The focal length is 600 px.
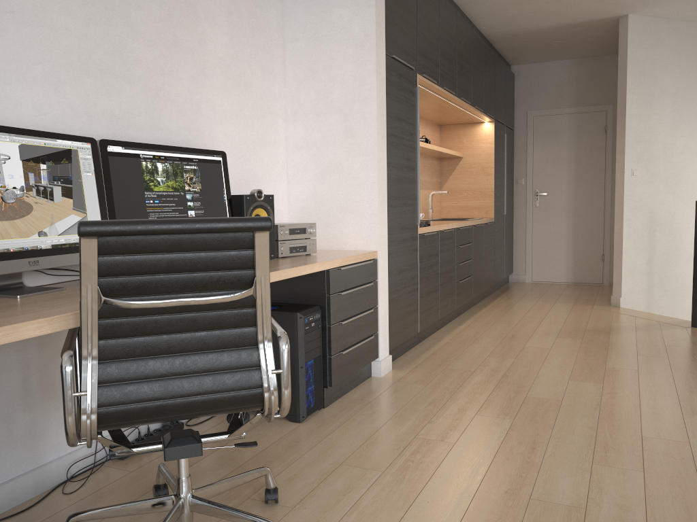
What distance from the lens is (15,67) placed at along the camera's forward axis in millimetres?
2061

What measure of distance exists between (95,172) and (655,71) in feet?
17.4

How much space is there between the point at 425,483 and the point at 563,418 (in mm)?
971

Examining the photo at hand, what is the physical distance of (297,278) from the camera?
3.02 metres

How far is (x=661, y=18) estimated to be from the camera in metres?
5.62

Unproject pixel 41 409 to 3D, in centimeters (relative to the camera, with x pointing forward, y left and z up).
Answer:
(219, 111, -54)

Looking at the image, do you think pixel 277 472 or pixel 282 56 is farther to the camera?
pixel 282 56

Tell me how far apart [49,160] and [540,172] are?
21.1 feet

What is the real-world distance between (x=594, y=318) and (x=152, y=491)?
4205 mm

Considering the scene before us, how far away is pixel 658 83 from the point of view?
567 cm

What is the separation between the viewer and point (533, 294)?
6.62 m

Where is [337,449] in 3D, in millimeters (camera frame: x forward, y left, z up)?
(2520, 47, -789)

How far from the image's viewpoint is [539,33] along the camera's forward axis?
6067 millimetres

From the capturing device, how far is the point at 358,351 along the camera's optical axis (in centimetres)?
329

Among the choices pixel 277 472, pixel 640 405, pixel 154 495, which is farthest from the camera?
pixel 640 405

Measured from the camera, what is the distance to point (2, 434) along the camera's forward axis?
2.05 m

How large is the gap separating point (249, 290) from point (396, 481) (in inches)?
41.7

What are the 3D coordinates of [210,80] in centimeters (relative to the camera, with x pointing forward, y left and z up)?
(302, 69, 90)

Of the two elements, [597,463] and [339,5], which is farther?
[339,5]

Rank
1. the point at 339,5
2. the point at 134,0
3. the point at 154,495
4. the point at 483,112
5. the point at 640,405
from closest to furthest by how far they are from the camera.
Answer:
the point at 154,495, the point at 134,0, the point at 640,405, the point at 339,5, the point at 483,112

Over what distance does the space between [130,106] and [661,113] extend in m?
5.07

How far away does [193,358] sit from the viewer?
163 centimetres
